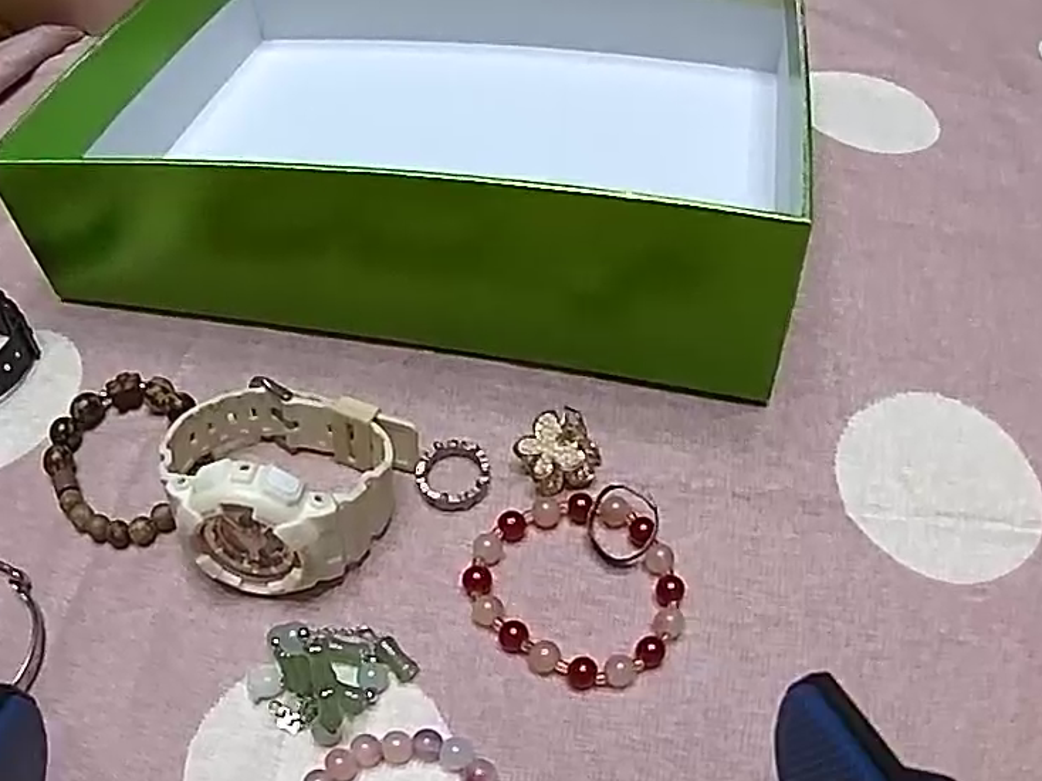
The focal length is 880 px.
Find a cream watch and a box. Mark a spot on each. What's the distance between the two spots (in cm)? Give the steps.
Cream watch: pixel (257, 530), depth ≈ 22.6 cm
Box: pixel (517, 139), depth ≈ 35.2 cm
Difference in the image plane ≈ 17.1 cm
Depth difference = 35.2 - 22.6 = 12.6 cm
Straight-line distance = sqrt(difference in the image plane^2 + depth difference^2) = sqrt(17.1^2 + 12.6^2) = 21.2 cm
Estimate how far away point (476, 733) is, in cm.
21.2
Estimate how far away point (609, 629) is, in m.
0.224
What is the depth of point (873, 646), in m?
0.206
